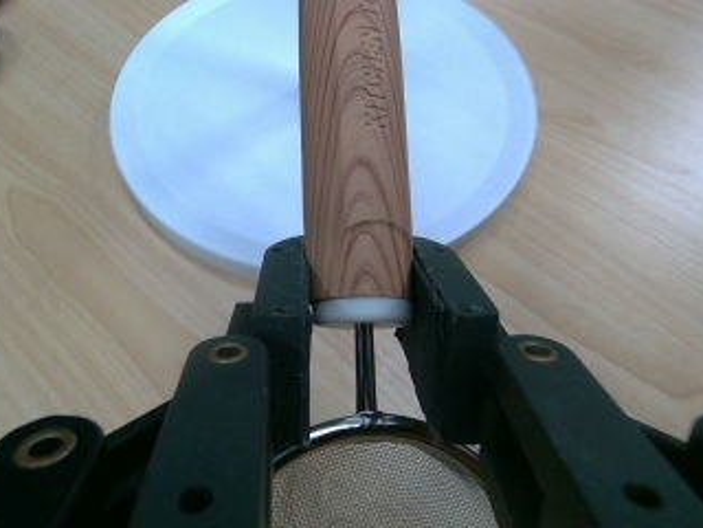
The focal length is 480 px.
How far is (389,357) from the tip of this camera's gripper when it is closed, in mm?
77

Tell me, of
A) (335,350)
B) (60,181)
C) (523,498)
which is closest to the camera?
(523,498)

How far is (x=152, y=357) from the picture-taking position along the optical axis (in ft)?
0.59

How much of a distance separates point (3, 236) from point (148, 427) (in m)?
0.19

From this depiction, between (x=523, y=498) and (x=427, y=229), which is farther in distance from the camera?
(x=427, y=229)

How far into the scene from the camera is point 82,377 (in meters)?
0.17

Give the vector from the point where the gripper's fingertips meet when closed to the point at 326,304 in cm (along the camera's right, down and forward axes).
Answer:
(-0.8, 0.0, -1.7)

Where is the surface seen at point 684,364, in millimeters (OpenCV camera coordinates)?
(127, 38, 188)

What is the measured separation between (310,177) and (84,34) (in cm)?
24.8

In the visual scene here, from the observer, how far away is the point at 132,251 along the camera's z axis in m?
0.20

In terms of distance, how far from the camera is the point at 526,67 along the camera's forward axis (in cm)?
24.5

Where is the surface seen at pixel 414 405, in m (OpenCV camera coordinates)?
(0.023, 0.052, 0.175)

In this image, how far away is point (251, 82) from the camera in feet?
0.78

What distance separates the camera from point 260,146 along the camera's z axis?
0.22 meters

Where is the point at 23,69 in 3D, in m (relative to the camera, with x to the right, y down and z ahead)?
(-0.181, -0.107, 0.252)

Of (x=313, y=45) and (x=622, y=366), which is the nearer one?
(x=313, y=45)

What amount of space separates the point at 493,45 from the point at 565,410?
0.23 metres

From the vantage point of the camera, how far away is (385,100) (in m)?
0.10

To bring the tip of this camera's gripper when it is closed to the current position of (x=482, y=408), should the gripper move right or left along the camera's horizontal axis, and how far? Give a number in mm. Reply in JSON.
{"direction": "right", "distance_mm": 19}

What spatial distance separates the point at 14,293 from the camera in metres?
0.19

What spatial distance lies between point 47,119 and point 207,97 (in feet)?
0.28

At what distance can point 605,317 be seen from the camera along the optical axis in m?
0.20

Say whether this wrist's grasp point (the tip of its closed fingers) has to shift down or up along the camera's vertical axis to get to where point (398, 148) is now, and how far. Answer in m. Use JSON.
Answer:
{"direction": "up", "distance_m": 0.033}

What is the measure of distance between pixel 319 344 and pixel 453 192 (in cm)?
8.7

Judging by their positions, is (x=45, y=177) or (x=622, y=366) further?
(x=45, y=177)

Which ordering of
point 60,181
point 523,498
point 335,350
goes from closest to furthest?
point 523,498, point 335,350, point 60,181

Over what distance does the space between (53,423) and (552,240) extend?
200 millimetres
